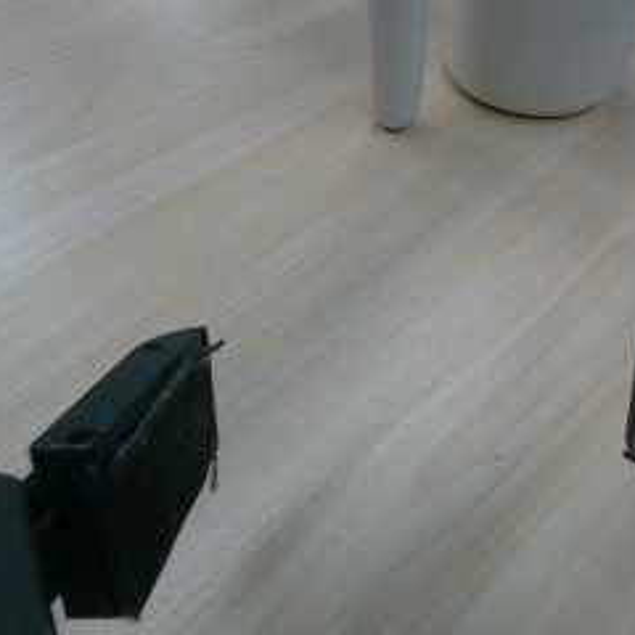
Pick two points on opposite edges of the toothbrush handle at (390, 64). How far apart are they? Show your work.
True size: about 1.7 cm
Opposite edges: (371, 64), (422, 64)
Apparent size = 422 - 371 = 51 px
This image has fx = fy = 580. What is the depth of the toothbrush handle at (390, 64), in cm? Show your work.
Distance from the camera = focal length * true size / apparent size = 580 * 1.7 / 51 = 19.3 cm
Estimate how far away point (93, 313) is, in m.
0.159
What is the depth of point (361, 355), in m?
0.152
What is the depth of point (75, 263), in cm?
17.0
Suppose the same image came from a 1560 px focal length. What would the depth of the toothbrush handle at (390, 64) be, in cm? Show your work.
Distance from the camera = focal length * true size / apparent size = 1560 * 1.7 / 51 = 52.0 cm
